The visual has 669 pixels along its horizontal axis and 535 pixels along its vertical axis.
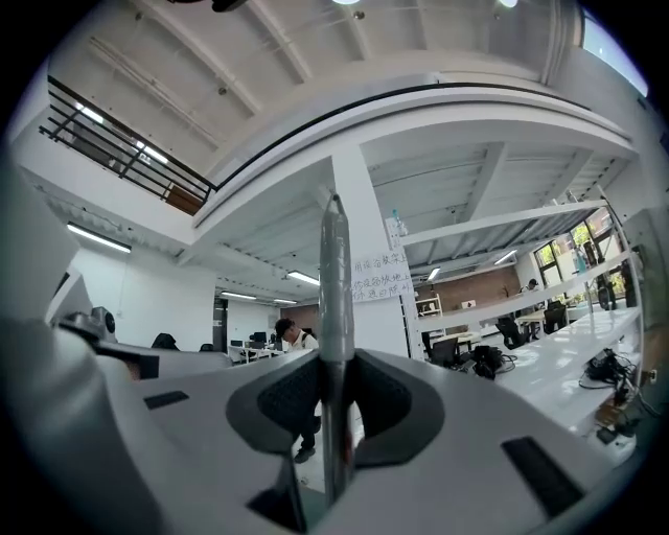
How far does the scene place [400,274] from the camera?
60.8cm

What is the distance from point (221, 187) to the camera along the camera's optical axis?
2281mm

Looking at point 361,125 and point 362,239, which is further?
point 361,125

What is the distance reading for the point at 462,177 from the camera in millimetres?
1446

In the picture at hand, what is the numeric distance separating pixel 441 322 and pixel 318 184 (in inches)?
52.39

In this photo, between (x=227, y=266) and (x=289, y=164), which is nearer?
(x=289, y=164)

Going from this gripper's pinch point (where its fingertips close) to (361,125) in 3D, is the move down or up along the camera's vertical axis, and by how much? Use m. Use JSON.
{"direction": "up", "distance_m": 1.217}

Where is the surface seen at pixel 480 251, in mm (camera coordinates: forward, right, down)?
(1013, 1130, -157)

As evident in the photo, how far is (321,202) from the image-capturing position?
5.104 feet

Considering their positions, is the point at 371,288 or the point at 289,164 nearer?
the point at 371,288

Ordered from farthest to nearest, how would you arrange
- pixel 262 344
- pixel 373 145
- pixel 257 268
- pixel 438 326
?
pixel 262 344
pixel 257 268
pixel 373 145
pixel 438 326

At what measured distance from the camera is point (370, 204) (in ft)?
2.489

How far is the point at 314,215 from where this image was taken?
2.016m

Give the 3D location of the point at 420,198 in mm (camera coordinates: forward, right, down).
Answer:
(1826, 1065, -955)

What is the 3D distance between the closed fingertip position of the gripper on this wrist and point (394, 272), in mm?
568

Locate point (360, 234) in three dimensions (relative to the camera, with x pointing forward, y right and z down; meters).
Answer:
(0.736, 0.099, -0.173)

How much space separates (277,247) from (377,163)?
213.3 cm

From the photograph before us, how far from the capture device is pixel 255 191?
127.9 cm

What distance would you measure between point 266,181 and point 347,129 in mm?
842

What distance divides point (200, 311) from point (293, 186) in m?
3.245

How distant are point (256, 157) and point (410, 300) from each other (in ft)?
9.159

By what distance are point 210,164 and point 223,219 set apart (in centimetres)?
330.3

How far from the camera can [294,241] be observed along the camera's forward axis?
2.572 metres

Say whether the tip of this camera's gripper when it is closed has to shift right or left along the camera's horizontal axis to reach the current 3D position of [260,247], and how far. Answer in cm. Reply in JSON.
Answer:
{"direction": "left", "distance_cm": 136.9}

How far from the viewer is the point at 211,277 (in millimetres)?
2996

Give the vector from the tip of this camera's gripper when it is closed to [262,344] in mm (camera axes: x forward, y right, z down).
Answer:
(4246, -2362, 2226)

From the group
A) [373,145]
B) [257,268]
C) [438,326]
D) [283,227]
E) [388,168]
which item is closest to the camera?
[438,326]
